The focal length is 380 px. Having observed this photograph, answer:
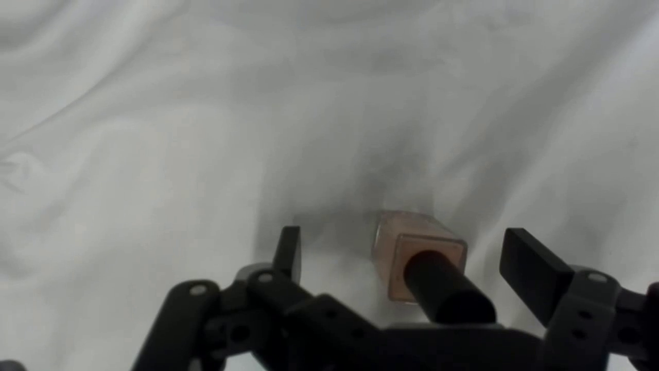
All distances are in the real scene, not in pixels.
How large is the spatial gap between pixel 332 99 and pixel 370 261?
0.077 metres

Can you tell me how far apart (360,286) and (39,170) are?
0.157 meters

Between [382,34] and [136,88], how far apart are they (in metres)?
0.109

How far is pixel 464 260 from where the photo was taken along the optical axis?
14.4 cm

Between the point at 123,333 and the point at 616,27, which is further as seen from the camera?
the point at 123,333

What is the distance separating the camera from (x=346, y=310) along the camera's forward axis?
0.304ft

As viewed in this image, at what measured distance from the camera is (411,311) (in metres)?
0.185

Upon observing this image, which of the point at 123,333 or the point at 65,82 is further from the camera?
the point at 123,333

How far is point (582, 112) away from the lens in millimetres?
167

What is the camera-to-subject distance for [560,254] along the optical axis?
179 mm

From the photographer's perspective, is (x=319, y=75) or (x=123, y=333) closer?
(x=319, y=75)

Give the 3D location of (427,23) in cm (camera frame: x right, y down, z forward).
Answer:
(4.1, -7.0, 16.0)

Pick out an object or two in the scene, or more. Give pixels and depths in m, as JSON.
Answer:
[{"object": "square peach-coloured nail polish bottle", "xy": [417, 260], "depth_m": 0.138}]

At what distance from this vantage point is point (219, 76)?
0.539 ft

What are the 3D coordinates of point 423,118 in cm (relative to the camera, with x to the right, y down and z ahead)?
(4.1, -3.1, 16.8)

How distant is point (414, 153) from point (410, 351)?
0.107 metres

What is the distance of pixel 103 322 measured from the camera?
0.607 ft

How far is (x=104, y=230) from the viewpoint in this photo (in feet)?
0.580
